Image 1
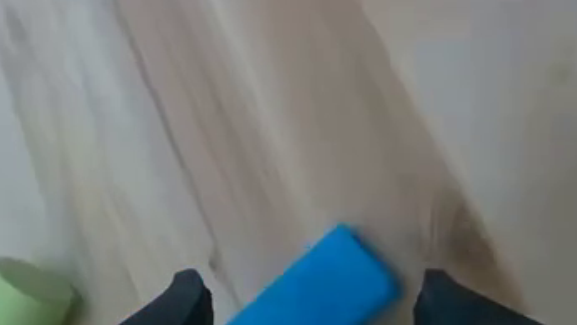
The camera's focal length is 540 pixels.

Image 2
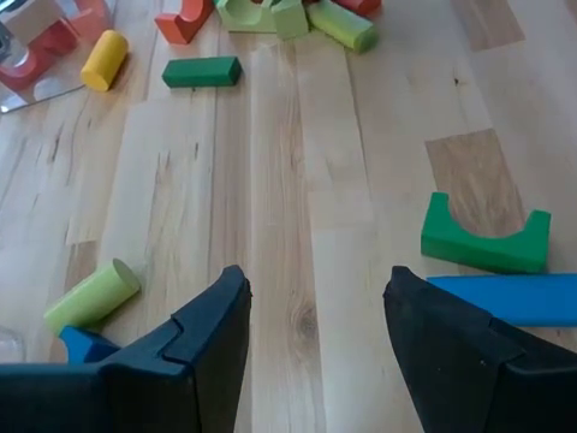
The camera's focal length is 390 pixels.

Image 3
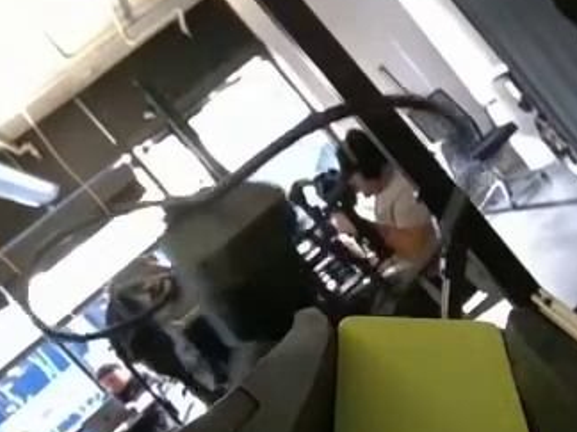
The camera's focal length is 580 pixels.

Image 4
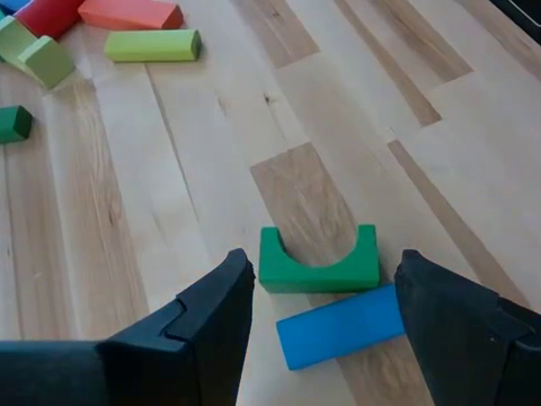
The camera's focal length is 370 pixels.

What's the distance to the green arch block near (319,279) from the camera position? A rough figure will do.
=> 18 cm
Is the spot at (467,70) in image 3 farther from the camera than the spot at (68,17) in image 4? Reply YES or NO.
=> YES
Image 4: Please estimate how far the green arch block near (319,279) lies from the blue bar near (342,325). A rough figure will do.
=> 3 cm
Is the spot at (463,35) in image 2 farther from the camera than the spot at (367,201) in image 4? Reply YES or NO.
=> YES
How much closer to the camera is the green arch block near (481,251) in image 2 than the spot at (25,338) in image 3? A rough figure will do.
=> 393 cm
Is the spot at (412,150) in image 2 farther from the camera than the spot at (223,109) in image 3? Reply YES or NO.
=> NO
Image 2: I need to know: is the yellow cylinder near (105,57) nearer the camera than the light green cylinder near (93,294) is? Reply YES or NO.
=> NO
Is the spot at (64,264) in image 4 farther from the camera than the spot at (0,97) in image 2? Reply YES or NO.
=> NO
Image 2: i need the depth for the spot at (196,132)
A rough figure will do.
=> 35 cm
